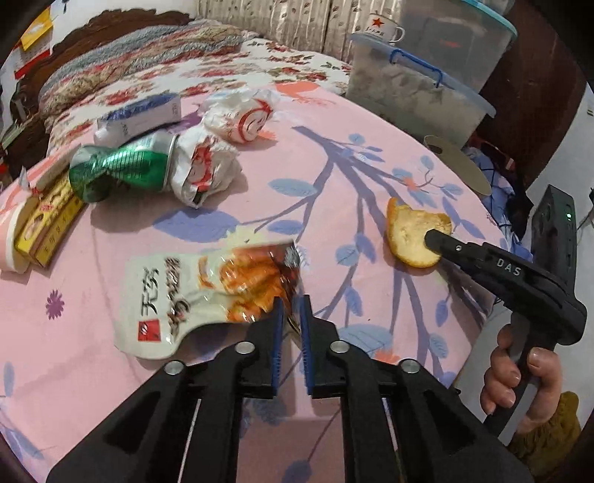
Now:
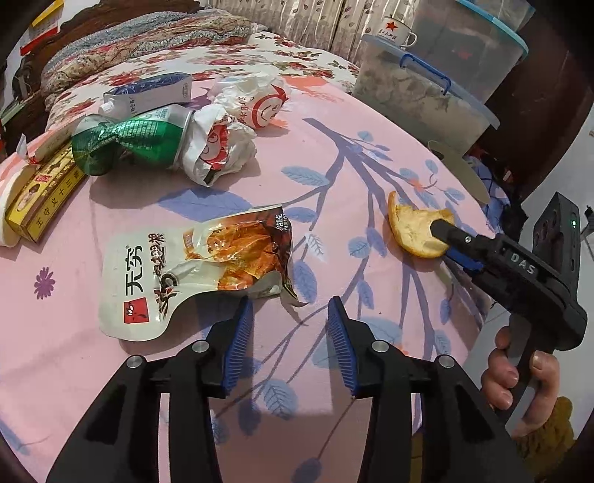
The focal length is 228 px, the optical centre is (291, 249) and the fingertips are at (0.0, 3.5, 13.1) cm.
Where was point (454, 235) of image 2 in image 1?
[446, 244]
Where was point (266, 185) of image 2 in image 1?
[253, 200]
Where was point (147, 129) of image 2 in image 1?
[134, 159]
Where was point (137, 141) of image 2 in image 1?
[127, 171]
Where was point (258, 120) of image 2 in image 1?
[244, 135]
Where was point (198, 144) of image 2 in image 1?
[184, 168]
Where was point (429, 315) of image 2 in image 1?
[423, 318]
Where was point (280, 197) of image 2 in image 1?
[268, 211]
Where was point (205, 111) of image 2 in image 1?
[189, 135]
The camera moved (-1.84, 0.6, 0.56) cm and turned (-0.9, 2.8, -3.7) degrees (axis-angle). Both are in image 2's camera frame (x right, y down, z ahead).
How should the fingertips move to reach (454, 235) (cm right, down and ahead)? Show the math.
Match in image 1: (446, 244)
Lens distortion: too large to triangulate
Depth by eye: about 15.6 cm
Right of the camera: about 13.8 cm
Down from the camera: about -1.2 cm
Offset = (right, down, depth) - fingertips = (13.8, -1.2, 15.6) - (0.0, 3.5, 13.1) = (13.8, -4.7, 2.5) cm
Would the fingertips close on that exact spot? no
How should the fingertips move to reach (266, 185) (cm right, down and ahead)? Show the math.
Match in image 1: (253, 200)
Lens distortion: small
Corrected for the turn = (253, 200) rotated by (0.9, -2.8, 3.7) degrees = (245, 193)
Parallax in x = 245 - 266 = -21 px
Pixels from centre = 245 - 291 = -46 px
Depth = (focal length * move right - pixels from centre * move ahead) / parallax = (228 * (-1.84) - (-46) * 0.56) / (-21) = (-419.52 - (-25.76)) / (-21) = -393.76 / (-21) = 18.8 cm
Right of the camera: about -2.1 cm
Down from the camera: about -5.5 cm
Offset = (right, down, depth) - fingertips = (-2.1, -5.5, 18.8) - (0.0, 3.5, 13.1) = (-2.1, -9.0, 5.7) cm
Would the fingertips close on that exact spot? no
